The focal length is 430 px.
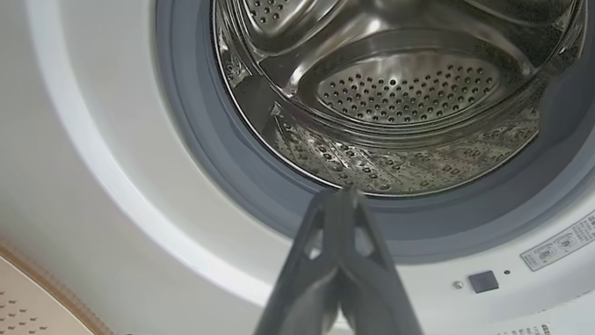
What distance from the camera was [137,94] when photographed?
1.165 ft

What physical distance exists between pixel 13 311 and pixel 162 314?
13.2 cm

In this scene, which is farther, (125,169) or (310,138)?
(310,138)

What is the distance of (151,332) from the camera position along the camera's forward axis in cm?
50.1

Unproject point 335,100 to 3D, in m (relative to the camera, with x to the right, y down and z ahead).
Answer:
(0.065, -0.114, 0.747)

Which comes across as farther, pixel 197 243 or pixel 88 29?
pixel 197 243

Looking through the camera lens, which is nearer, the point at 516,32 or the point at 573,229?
the point at 573,229

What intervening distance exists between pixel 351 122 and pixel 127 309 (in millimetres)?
452

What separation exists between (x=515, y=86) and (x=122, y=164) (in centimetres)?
58.5

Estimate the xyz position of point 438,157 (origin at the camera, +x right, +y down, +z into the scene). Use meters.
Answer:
(0.231, -0.015, 0.695)

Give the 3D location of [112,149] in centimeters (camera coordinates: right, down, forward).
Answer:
(-15.6, -1.4, 38.7)

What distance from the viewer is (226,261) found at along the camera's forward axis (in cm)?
43.4

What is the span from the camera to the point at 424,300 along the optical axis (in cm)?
40.8

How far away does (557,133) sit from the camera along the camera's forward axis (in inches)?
13.18

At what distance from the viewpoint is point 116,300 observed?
479 mm

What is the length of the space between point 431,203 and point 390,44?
13.64 inches

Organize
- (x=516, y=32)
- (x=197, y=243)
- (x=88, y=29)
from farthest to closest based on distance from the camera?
(x=516, y=32)
(x=197, y=243)
(x=88, y=29)

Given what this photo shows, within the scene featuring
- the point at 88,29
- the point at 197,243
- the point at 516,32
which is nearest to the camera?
the point at 88,29

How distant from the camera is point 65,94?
13.97 inches

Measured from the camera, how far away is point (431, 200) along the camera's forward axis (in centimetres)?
41.6

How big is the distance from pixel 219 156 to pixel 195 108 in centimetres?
4.5

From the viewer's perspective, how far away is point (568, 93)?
32.5 cm

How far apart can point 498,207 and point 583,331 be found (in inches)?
5.91
